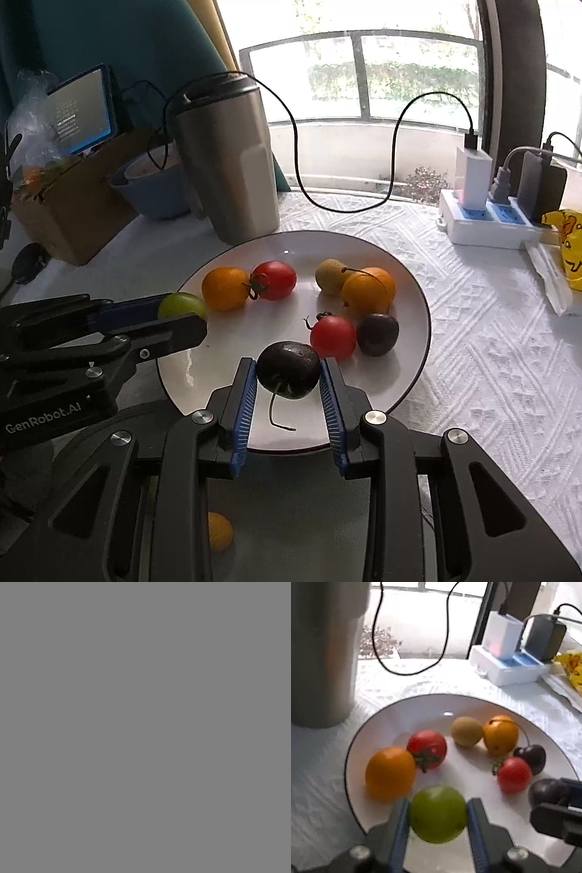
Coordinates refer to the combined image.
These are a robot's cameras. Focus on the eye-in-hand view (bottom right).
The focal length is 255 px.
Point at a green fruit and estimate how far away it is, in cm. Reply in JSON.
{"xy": [437, 814], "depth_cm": 10.9}
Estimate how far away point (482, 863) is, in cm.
7.8
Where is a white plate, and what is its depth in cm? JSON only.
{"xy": [557, 751], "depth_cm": 20.8}
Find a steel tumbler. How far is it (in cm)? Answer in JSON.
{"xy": [316, 637], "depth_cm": 15.3}
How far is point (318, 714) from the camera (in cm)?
20.2
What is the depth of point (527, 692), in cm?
32.9
